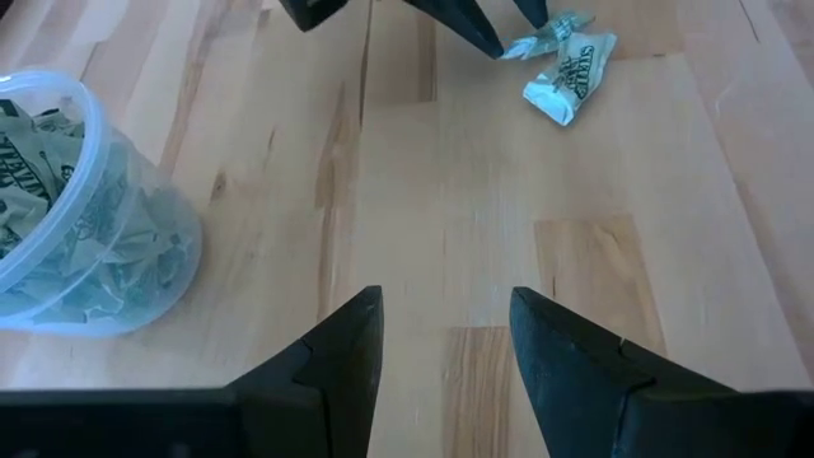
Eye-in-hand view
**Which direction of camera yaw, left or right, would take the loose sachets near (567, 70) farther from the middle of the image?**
left

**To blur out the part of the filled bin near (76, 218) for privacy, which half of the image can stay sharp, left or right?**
right

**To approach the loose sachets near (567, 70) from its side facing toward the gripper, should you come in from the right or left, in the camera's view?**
left

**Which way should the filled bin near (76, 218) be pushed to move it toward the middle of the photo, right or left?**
right

